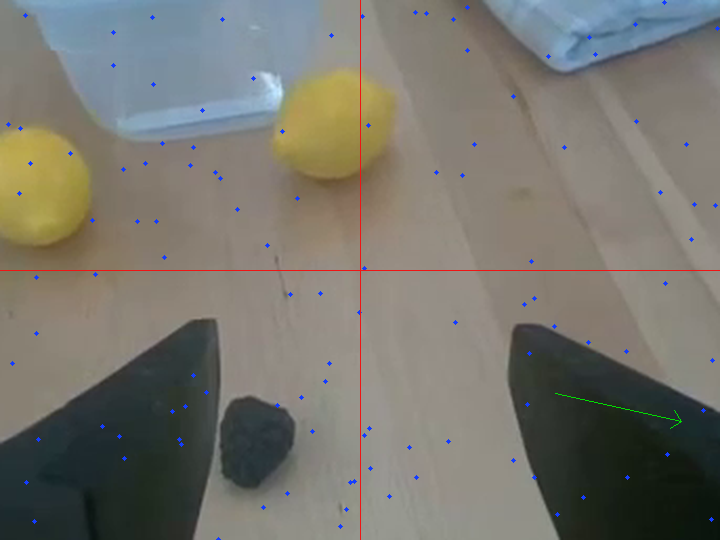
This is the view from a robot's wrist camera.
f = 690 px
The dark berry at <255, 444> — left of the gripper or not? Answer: Yes
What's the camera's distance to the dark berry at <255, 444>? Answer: 8.2 inches
